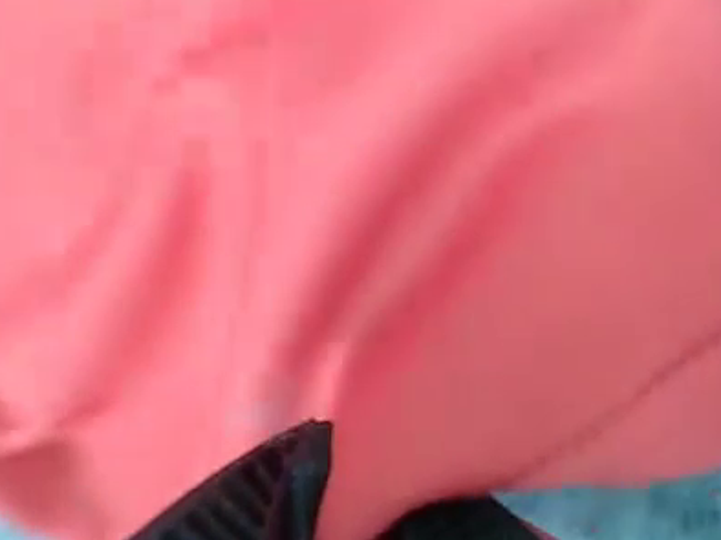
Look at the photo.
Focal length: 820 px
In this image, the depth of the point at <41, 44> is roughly 5 inches.
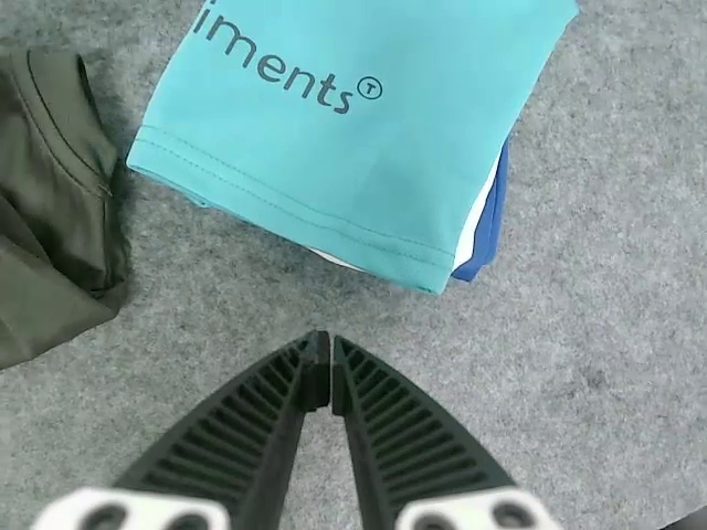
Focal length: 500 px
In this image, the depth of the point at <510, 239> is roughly 12 inches.
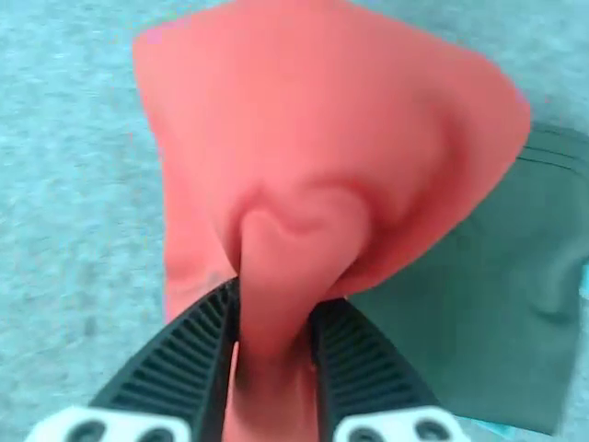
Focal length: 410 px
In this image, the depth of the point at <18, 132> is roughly 12 inches.
